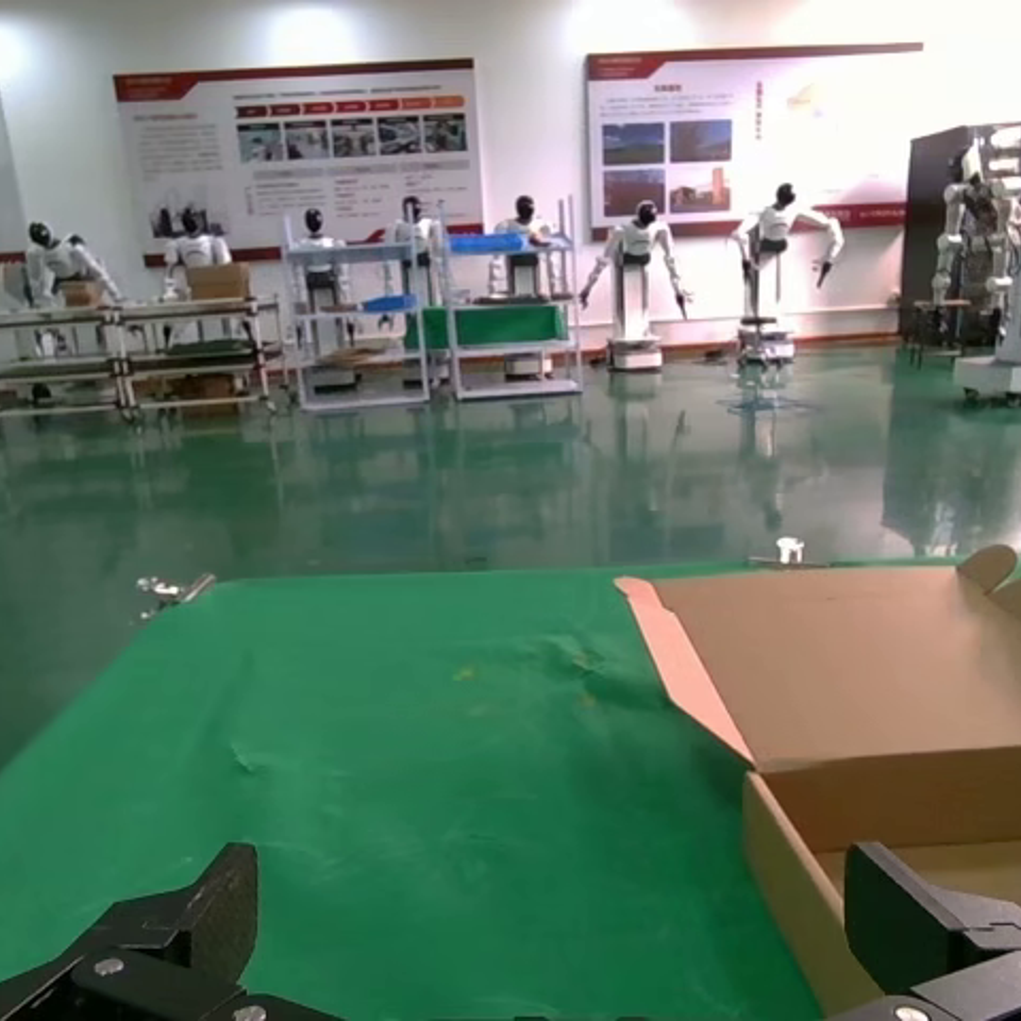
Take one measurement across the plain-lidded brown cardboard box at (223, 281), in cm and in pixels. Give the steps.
Actual size ≈ 37.7 cm
Edge pixels: (188, 281), (249, 281)
Apparent size = 249 − 188 = 61 px
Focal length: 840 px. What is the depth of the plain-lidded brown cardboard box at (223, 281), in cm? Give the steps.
Depth = focal length × actual size / apparent size = 840 × 37.7 / 61 = 519.1 cm
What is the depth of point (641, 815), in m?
0.486
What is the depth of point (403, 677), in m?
0.653
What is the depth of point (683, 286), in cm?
600.8
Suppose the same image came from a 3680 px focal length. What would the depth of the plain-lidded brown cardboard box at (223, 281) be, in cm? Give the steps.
Depth = focal length × actual size / apparent size = 3680 × 37.7 / 61 = 2274.4 cm
